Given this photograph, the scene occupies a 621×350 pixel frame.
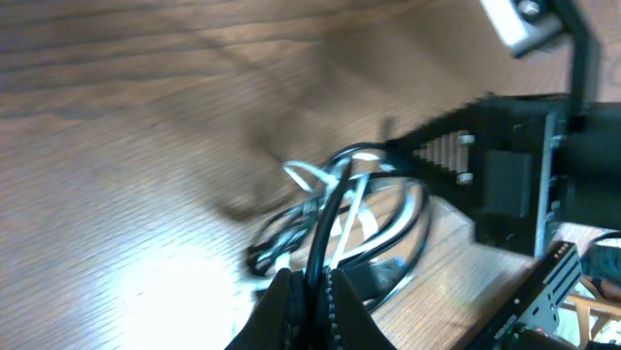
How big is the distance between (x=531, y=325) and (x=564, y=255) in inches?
5.09

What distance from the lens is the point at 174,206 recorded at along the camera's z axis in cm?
22.9

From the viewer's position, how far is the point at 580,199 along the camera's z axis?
0.128m

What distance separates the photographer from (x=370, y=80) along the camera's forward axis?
0.311 m

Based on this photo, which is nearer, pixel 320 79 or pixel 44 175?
pixel 44 175

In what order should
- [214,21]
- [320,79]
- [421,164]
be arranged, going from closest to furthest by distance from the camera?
[421,164]
[214,21]
[320,79]

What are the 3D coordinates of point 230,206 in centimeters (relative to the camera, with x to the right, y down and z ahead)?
(-6.5, 2.4, 24.8)

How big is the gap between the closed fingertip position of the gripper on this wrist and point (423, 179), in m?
0.113

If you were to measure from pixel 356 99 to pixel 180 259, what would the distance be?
207 millimetres

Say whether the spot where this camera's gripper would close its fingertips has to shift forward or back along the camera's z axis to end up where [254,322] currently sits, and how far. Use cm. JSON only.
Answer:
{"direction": "back", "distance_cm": 3.2}

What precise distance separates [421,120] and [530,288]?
289mm

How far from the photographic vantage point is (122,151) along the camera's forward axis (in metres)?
0.213

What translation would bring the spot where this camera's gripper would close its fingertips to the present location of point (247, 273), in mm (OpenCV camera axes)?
(-52, 46, 160)

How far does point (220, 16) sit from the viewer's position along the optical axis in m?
0.242

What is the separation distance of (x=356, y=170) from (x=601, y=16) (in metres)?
0.582

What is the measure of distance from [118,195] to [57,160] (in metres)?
0.040

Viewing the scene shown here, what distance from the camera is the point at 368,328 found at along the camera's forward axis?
0.061 meters

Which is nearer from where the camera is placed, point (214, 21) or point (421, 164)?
point (421, 164)

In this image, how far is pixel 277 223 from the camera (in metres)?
0.268

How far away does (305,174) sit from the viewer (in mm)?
279

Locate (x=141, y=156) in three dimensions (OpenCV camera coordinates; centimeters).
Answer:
(-11.9, -1.4, 21.8)

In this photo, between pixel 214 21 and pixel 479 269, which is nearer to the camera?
pixel 214 21

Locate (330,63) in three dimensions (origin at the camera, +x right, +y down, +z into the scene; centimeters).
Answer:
(1.6, -10.2, 28.9)

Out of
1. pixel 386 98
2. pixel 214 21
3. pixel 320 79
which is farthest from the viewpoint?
pixel 386 98

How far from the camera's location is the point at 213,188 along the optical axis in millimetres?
242

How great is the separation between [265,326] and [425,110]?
33.1 centimetres

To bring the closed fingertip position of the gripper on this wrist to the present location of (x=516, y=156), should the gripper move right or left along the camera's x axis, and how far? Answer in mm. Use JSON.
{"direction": "right", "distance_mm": 80}
